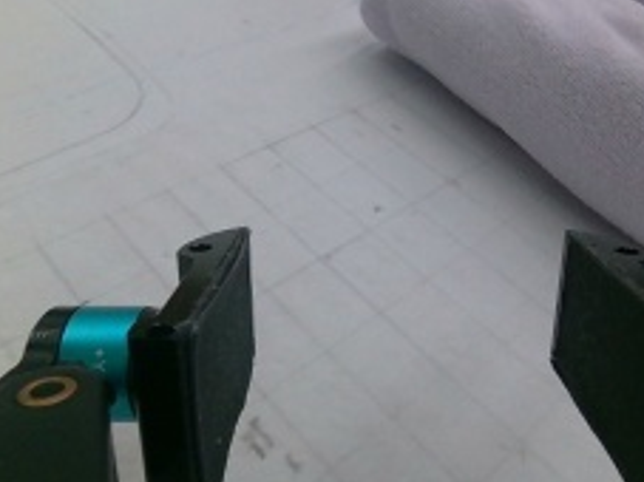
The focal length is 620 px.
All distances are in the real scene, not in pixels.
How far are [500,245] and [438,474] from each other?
3.13 inches

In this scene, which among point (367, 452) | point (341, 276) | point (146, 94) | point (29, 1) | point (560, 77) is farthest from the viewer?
point (29, 1)

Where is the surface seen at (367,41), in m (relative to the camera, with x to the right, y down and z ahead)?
(0.020, -0.087, 0.267)

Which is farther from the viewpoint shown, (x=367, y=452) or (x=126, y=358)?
(x=367, y=452)

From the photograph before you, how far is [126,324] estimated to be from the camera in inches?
3.10

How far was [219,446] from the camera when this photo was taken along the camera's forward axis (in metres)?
0.082

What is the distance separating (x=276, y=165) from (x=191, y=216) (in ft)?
0.117

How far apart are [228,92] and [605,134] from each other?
13.0cm

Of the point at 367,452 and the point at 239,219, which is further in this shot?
the point at 239,219

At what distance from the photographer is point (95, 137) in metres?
0.201

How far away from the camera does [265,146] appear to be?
0.684 ft

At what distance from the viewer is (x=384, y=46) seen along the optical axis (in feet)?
0.871

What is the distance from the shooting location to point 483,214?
0.653ft

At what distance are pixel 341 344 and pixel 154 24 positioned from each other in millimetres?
167

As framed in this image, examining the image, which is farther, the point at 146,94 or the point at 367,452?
the point at 146,94

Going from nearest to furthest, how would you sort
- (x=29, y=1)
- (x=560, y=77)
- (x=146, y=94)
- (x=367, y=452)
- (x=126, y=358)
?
(x=126, y=358) → (x=367, y=452) → (x=560, y=77) → (x=146, y=94) → (x=29, y=1)

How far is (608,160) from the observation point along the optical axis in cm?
18.9

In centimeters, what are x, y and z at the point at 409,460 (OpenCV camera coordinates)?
(2.0, 5.0, 13.8)

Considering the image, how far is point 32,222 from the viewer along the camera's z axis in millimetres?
173

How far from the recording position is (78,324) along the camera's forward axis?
7.9cm

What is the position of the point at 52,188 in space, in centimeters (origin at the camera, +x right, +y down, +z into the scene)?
(-7.8, -1.5, 18.2)

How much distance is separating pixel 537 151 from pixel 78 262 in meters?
0.150

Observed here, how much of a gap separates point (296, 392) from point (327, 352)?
0.014 metres
